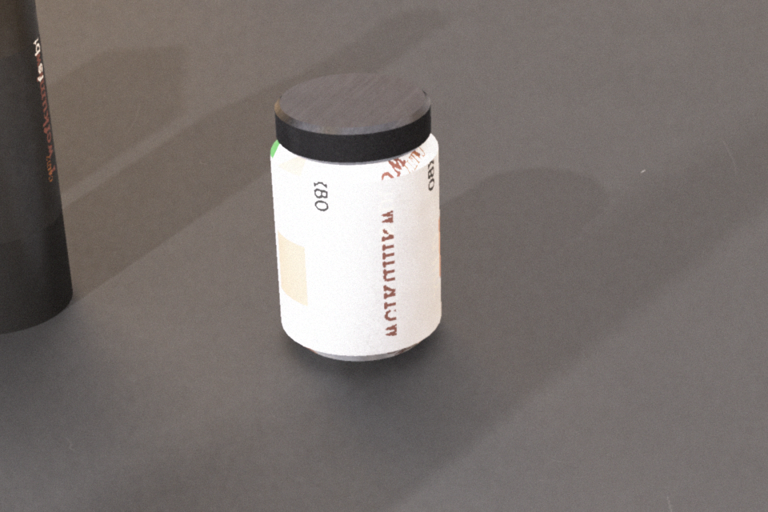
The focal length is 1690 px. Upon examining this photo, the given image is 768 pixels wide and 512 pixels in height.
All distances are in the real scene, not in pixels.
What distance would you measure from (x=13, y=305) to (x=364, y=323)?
0.482ft

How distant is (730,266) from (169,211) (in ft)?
0.839

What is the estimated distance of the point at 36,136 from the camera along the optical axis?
2.165 ft

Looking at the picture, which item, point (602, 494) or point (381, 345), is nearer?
point (602, 494)

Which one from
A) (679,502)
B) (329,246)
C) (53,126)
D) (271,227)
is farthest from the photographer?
(53,126)

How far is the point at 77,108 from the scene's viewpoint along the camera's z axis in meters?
0.898

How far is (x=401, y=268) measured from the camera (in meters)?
0.634

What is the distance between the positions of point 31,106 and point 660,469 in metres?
0.276

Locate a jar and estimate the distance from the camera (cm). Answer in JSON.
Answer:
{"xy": [357, 215], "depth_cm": 61.9}

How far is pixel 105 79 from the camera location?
93.5 centimetres

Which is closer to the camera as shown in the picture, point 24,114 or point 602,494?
point 602,494

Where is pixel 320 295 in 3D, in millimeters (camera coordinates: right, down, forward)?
(-24, 15, 638)

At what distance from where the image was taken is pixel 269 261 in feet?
2.401

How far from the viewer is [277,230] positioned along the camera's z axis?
0.647 metres

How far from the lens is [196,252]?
74.2 centimetres

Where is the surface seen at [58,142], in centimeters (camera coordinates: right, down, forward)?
(-16.5, -5.8, 85.7)

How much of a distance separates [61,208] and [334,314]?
131mm

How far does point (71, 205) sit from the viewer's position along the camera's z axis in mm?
789
